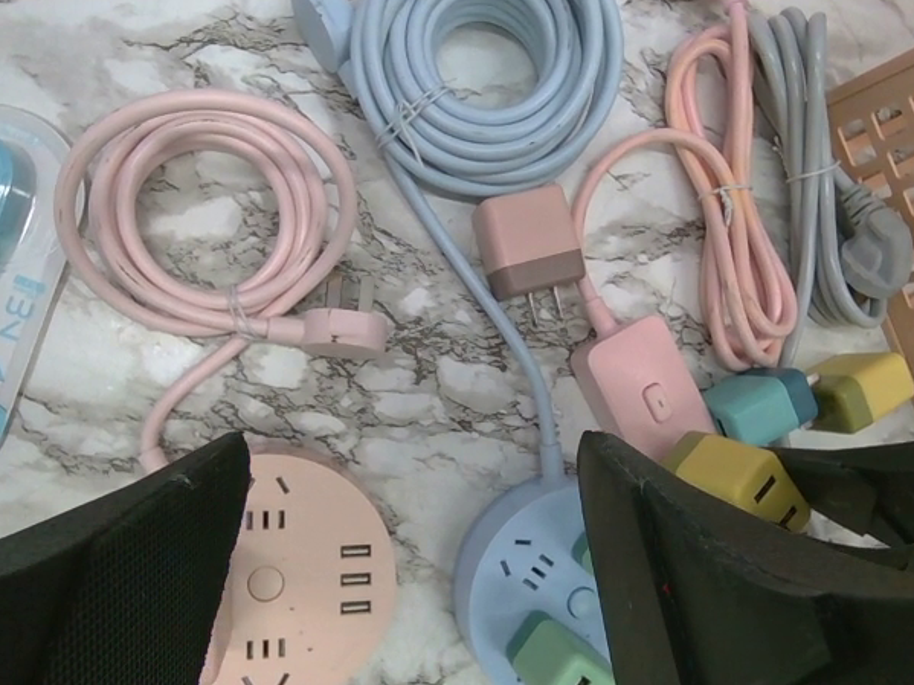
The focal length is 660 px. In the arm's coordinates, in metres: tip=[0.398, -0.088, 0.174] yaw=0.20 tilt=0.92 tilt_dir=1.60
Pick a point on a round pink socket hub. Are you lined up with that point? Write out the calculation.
Round pink socket hub: pixel (307, 607)
Spot straight below the gripper: (350, 412)
Gap right in the image ~ -0.020 m
Gap up in the image ~ -0.080 m
Image right, in the arm's axes = (cos(yaw), sin(yaw)) = (cos(0.20), sin(0.20)) = (0.980, 0.199)
Image up, in the arm's axes = (-sin(yaw), cos(yaw)) = (-0.199, 0.980)
Move = gap right * image right + gap up * image up = -0.020 * (0.980, 0.199) + (-0.080) * (-0.199, 0.980) = (-0.004, -0.082) m
Target = tip + move = (0.398, -0.088) + (-0.004, -0.082) = (0.394, -0.170) m
Distance to move = sqrt((-0.004)**2 + (-0.082)**2) = 0.082 m
Lined up (within 0.02 m)? 0.082 >= 0.02, so no
